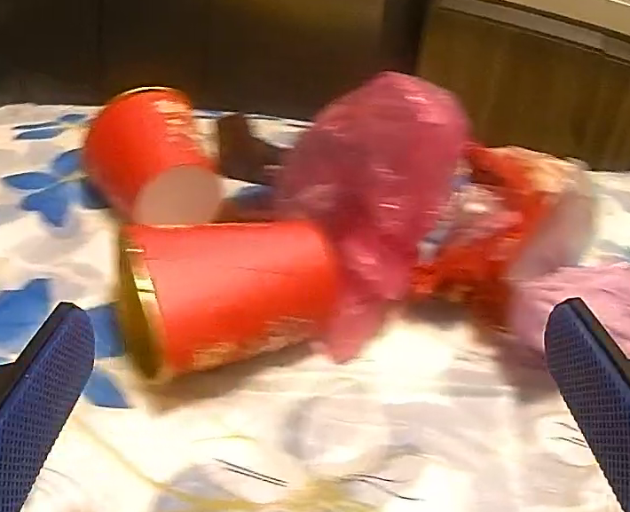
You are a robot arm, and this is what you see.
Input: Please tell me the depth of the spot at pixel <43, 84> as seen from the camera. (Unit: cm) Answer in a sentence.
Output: The range from the camera to the spot at pixel <43, 84> is 116.8 cm.
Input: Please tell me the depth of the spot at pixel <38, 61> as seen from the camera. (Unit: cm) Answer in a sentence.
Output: The range from the camera to the spot at pixel <38, 61> is 112.2 cm.
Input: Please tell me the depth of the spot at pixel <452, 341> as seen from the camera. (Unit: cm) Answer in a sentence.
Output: The range from the camera to the spot at pixel <452, 341> is 26.6 cm.
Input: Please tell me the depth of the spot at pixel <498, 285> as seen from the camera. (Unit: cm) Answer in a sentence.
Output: The range from the camera to the spot at pixel <498, 285> is 25.0 cm.
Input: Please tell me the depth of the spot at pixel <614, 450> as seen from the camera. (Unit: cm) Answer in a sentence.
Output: The range from the camera to the spot at pixel <614, 450> is 8.1 cm.
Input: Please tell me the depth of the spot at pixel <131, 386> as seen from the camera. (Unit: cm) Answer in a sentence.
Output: The range from the camera to the spot at pixel <131, 386> is 20.6 cm.
